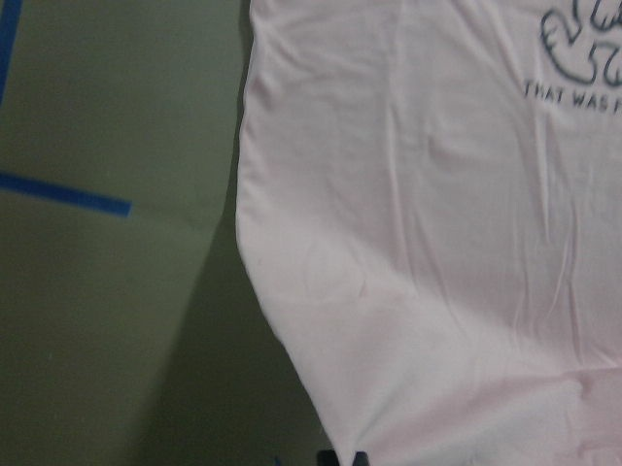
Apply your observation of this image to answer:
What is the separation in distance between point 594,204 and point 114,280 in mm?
348

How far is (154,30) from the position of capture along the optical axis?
285 mm

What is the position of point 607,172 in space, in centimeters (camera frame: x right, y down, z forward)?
(22.2, -4.8, 33.8)

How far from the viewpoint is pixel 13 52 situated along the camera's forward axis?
27.4cm

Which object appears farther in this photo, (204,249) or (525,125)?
(525,125)

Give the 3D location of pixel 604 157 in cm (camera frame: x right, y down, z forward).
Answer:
(21.8, -5.8, 33.6)

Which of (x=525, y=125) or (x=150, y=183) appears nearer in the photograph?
(x=150, y=183)

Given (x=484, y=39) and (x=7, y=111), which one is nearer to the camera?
(x=7, y=111)

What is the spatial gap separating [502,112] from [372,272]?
0.147m

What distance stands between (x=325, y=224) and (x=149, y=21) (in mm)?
171

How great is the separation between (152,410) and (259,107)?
8.53 inches

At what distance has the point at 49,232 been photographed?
28.6cm

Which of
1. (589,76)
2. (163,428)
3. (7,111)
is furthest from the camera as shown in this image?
(589,76)

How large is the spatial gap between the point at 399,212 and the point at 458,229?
0.046 meters

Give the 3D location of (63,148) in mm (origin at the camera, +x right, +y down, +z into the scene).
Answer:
(-156, -55, 283)

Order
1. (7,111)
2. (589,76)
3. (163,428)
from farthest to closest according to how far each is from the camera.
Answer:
1. (589,76)
2. (163,428)
3. (7,111)

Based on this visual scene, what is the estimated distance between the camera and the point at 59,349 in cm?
29.4

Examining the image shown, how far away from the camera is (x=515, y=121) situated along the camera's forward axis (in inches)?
12.71

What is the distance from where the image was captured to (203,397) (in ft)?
1.020

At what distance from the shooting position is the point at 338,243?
0.313m

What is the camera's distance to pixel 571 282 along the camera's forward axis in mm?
344

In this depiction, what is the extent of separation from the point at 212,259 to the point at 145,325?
6.2 cm

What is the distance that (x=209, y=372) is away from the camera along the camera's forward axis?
0.310 m
